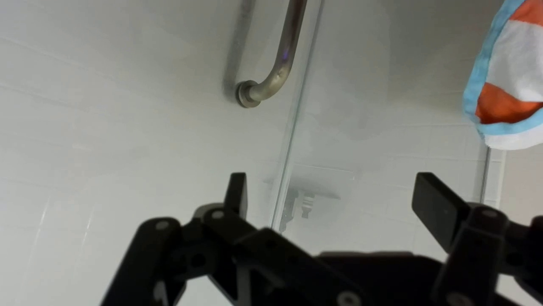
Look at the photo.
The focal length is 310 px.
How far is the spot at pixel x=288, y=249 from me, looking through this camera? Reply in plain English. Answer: Depth: 0.089 metres.
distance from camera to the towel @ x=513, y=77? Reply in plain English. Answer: Approximately 0.413 metres.
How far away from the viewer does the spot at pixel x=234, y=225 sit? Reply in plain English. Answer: That's 0.109 metres.
